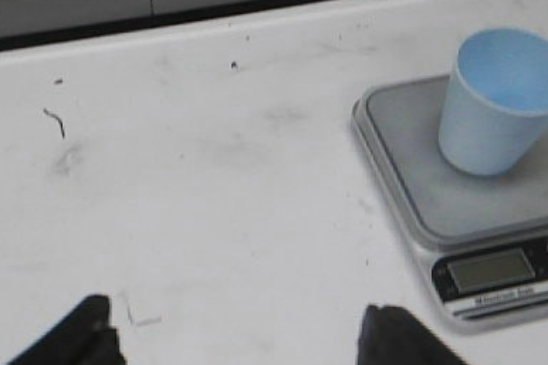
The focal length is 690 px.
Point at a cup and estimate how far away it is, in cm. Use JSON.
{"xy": [511, 84], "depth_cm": 46.8}
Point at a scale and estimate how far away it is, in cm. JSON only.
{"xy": [521, 244], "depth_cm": 47.5}
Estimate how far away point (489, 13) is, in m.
0.644
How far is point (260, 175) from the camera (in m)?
0.528
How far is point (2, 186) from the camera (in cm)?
51.3
